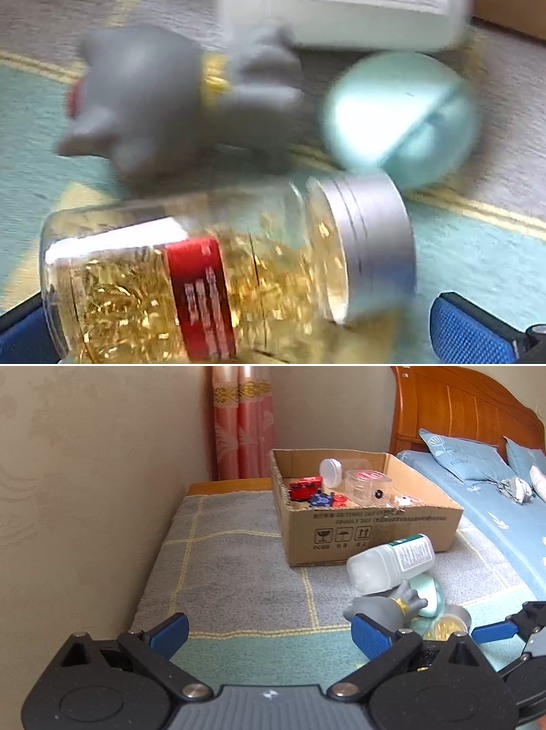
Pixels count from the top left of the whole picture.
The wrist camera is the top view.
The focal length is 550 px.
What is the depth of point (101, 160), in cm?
19.2
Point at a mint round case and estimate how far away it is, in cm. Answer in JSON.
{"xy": [400, 117], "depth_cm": 17.5}
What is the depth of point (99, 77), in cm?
16.6
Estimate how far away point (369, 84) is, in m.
0.185
